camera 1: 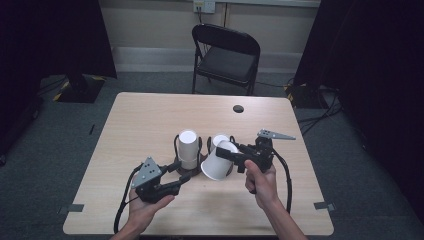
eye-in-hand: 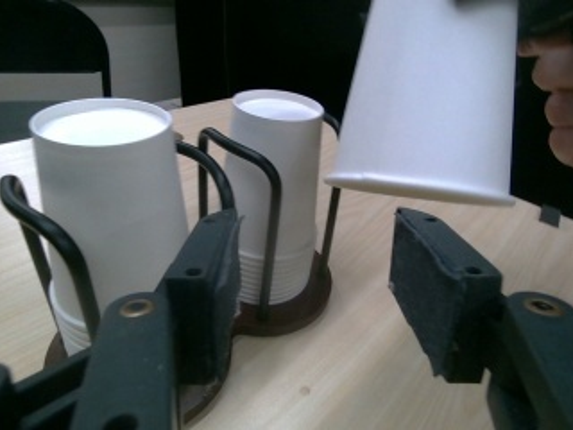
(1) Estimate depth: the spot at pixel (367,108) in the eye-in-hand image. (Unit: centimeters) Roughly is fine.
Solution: That's 14 centimeters.
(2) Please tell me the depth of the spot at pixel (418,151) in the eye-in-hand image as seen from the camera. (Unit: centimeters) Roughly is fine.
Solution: The depth is 13 centimeters.
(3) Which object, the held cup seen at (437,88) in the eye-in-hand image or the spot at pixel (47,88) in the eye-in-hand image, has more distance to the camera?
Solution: Probably the spot at pixel (47,88) in the eye-in-hand image.
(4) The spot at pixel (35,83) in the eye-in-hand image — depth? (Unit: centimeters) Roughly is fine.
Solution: It's about 138 centimeters away.
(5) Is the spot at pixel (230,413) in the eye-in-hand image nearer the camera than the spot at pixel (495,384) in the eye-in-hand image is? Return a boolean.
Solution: False
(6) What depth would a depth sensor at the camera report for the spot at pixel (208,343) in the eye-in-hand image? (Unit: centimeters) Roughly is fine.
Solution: The depth is 8 centimeters.
